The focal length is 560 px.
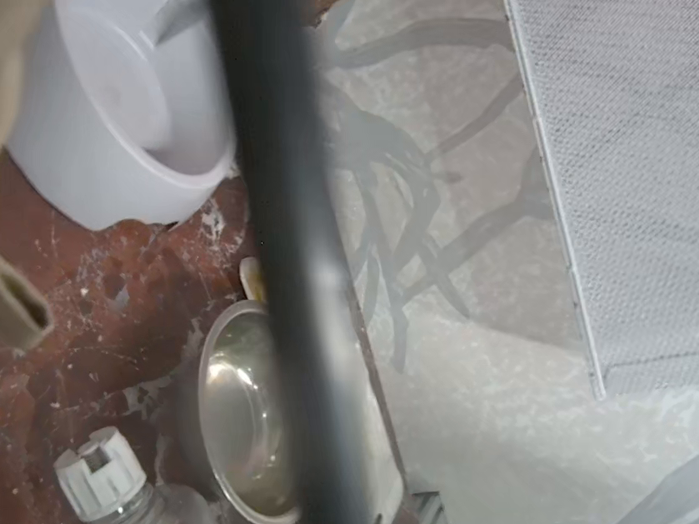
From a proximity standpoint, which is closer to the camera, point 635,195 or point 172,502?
point 172,502

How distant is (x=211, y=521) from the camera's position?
0.250 metres

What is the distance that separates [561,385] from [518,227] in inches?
6.40

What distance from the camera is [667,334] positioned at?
21.72 inches

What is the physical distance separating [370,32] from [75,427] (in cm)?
53.2

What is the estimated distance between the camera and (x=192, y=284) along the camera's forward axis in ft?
1.235

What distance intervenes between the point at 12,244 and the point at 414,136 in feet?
1.553

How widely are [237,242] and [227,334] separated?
0.105 metres

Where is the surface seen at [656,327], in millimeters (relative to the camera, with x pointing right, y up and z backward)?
(278, -62, -556)

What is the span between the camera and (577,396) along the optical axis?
2.009 feet

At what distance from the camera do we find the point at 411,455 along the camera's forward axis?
2.258 feet

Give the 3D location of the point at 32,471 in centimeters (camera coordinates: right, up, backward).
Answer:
(-14.8, -9.2, -23.5)

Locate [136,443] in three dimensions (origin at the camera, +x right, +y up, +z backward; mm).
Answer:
(-120, -96, -293)

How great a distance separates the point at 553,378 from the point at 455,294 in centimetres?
13.2

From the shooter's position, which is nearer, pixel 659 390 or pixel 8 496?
pixel 8 496

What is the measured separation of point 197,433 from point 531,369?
440mm

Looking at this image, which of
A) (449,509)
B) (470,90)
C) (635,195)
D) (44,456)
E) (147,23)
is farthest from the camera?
(449,509)

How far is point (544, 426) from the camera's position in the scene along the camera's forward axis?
0.627m

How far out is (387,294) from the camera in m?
0.683

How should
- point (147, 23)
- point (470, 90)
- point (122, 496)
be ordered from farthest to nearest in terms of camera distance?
point (470, 90) > point (147, 23) > point (122, 496)

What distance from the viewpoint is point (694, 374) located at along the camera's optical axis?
0.537m

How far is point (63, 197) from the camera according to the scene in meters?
0.286

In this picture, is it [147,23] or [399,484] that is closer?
[147,23]
